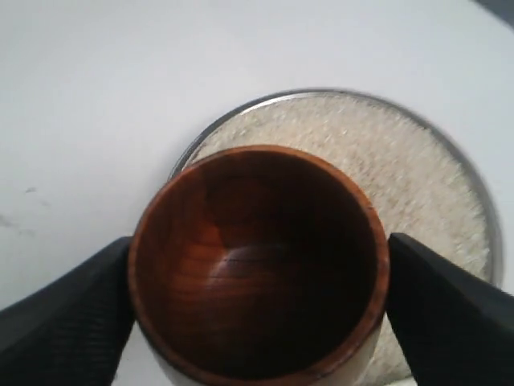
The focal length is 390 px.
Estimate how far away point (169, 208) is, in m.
0.122
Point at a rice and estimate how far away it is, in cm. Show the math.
Pixel: (418, 188)
Endpoints: (237, 115), (483, 211)
Apparent span = sqrt((483 - 237)^2 + (211 - 115)^2) = 264 px
Real span: about 19.5 cm
Depth = focal length * real span / apparent span = 390 * 19.5 / 264 = 28.8 cm
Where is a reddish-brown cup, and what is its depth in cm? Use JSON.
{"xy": [259, 257], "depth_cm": 15.5}
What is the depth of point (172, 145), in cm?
36.4
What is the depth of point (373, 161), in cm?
30.0
